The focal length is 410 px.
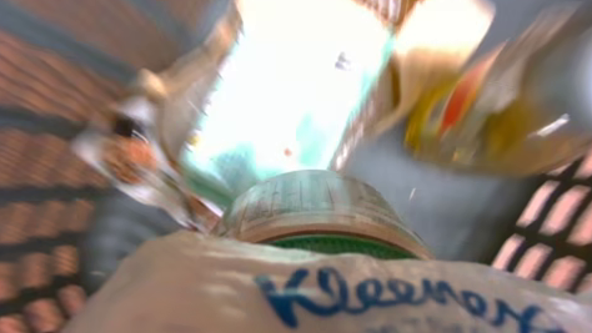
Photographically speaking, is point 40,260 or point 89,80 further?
point 40,260

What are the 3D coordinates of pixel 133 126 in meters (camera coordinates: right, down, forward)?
(-0.092, -0.022, 0.237)

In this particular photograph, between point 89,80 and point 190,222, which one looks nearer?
point 89,80

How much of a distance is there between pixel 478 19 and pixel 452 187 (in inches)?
4.20

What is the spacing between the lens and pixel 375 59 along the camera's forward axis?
21.5cm

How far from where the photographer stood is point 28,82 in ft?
0.550

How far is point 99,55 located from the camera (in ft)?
0.639

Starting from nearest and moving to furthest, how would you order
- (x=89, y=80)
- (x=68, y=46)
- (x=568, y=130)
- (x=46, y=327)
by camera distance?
(x=568, y=130) → (x=68, y=46) → (x=89, y=80) → (x=46, y=327)

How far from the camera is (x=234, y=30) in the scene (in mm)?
223

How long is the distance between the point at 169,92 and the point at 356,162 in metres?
0.120

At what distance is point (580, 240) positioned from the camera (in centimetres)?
18.6

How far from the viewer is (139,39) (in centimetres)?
21.4

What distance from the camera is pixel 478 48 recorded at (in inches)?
9.94

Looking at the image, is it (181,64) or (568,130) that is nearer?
(568,130)

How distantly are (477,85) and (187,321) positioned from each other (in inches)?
5.42

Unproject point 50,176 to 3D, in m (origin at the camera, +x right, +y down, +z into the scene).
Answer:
(-0.122, 0.005, 0.207)

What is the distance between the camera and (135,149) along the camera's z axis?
0.237 meters

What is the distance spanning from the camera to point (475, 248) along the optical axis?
25.4cm

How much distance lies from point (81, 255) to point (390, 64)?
22.1cm

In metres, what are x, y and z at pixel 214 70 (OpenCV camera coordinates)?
(-0.043, -0.051, 0.223)

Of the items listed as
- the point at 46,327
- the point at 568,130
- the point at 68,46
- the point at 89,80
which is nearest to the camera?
the point at 568,130

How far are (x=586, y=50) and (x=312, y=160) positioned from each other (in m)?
0.133

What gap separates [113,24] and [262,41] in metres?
0.069
